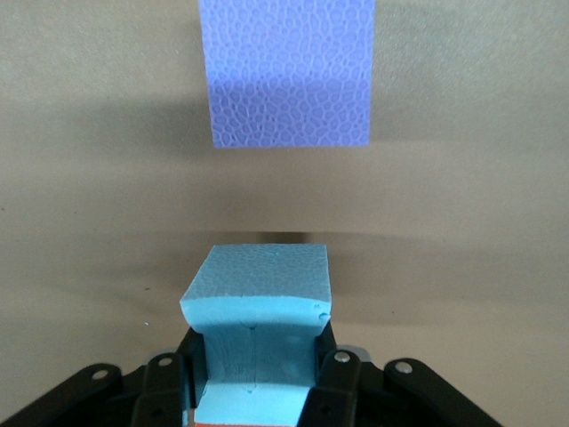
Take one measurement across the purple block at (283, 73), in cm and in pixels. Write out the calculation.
Physical span ≈ 6.0 cm
Opposite edges: (205, 73), (372, 73)
Apparent span = 372 - 205 = 167 px
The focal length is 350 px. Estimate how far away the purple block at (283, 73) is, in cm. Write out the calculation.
Depth = focal length * physical span / apparent span = 350 * 6.0 / 167 = 12.6 cm
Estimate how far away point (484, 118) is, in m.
0.17
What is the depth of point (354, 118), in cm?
12.7
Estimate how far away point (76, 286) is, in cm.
23.5
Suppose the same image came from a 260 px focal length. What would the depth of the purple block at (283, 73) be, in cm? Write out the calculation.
Depth = focal length * physical span / apparent span = 260 * 6.0 / 167 = 9.3 cm
